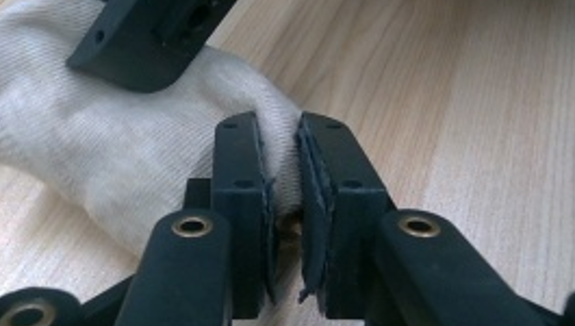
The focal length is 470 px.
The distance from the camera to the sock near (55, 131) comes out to 3.6in.
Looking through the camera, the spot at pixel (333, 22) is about 6.8in away.
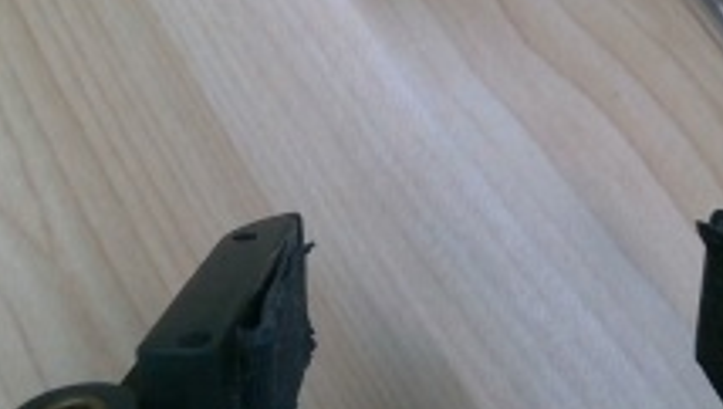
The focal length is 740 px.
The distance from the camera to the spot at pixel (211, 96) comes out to 5.9in.
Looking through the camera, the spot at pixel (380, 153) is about 6.0in away.
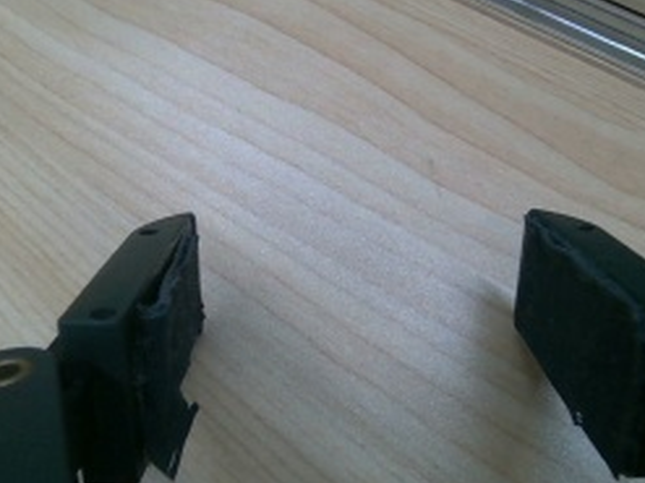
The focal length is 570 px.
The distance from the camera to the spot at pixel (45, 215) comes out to 4.7in.
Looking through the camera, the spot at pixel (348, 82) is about 5.4in away.
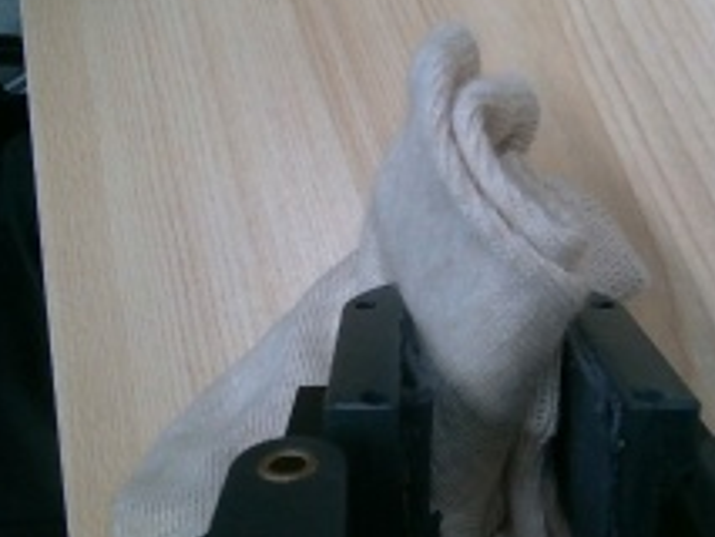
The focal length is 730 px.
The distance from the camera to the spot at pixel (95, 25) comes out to 8.6in.
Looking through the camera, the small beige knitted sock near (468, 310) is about 3.4in away.
